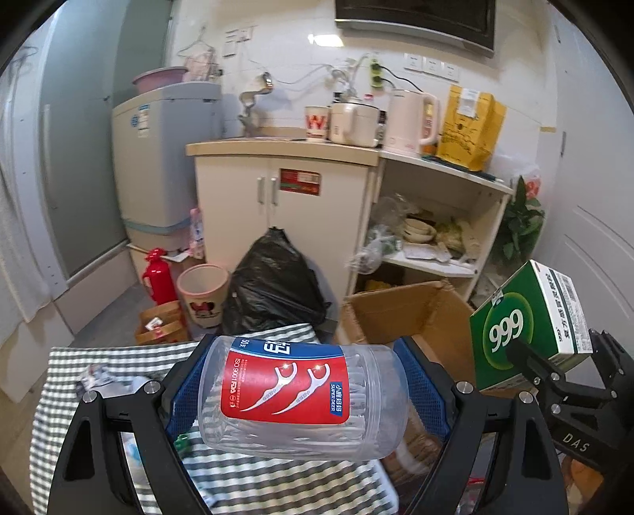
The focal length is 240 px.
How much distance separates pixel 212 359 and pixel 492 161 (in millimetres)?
1147

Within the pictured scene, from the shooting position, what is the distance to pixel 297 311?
0.854 meters

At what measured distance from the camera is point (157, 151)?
76.5 cm

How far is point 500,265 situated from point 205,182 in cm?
135.8

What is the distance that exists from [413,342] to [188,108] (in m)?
1.171

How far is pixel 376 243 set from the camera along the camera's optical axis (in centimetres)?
80.5

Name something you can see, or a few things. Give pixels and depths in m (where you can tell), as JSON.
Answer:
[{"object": "pink bin", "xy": [202, 293], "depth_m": 0.940}, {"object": "tabletop", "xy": [119, 357], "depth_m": 0.329}, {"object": "black trash bag", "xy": [274, 285], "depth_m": 0.852}, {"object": "clear floss pick jar", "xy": [301, 400]}, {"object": "shelf", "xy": [428, 266], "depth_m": 0.811}]

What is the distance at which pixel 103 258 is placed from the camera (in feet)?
3.304

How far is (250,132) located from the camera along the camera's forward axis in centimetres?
101.7

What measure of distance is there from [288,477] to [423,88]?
1307 millimetres

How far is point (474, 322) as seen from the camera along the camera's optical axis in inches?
7.26

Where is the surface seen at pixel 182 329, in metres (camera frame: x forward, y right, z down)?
(0.769, -0.444, 0.201)

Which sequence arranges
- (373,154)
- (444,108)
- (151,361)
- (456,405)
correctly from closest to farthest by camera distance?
1. (456,405)
2. (151,361)
3. (373,154)
4. (444,108)

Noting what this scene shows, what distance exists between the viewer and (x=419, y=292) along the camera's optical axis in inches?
16.22

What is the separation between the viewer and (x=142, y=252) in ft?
3.655

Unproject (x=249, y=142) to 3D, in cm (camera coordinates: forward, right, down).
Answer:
(74.0, -20.1, -44.4)

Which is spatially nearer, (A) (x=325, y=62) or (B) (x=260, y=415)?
(B) (x=260, y=415)

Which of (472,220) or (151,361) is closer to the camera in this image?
(151,361)
